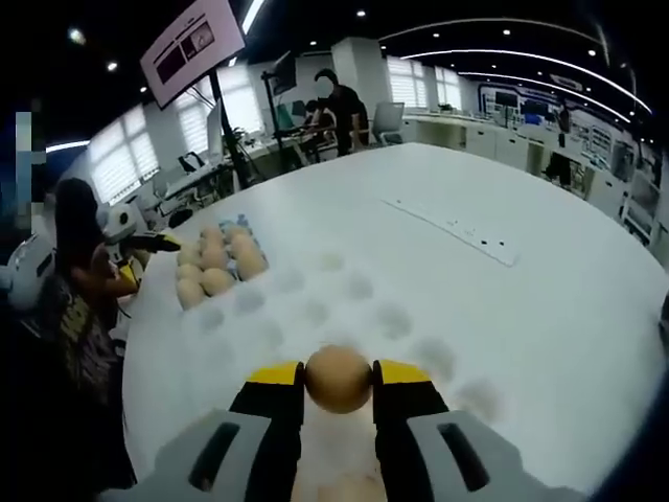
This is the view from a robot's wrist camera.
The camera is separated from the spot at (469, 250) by 8.8 inches.
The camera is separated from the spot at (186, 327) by 7.3 inches.
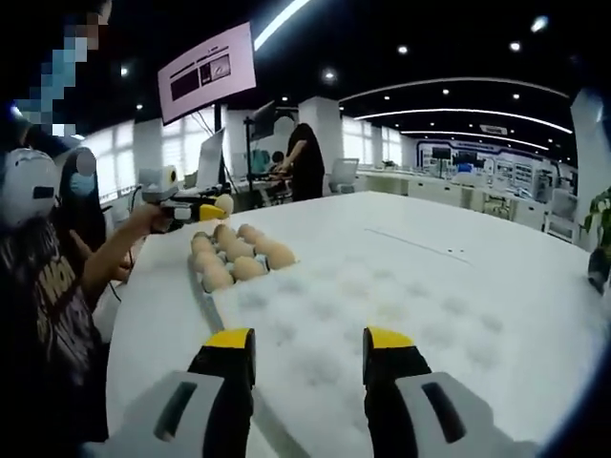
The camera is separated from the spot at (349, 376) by 4.7 inches.
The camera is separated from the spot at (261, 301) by 8.3 inches.
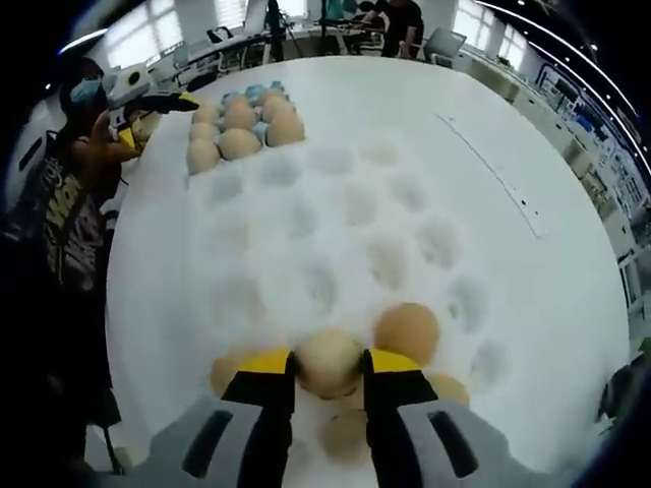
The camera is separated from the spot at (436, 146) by 10.0 inches.
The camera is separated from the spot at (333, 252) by 5.9 inches.
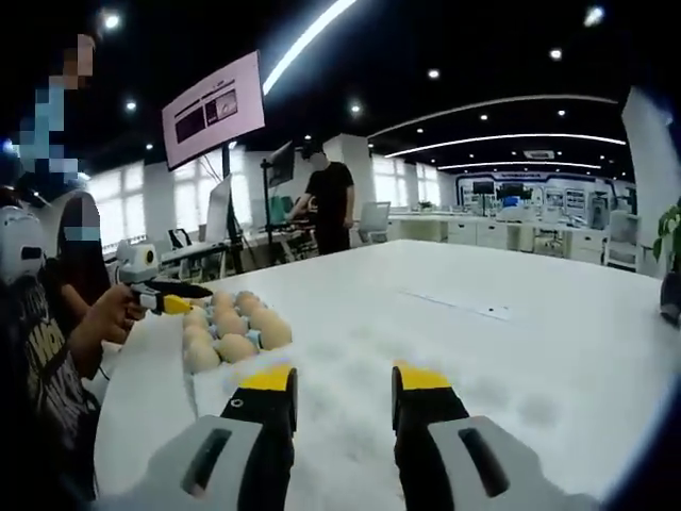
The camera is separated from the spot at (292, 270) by 28.3 inches.
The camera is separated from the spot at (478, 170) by 208.6 inches.
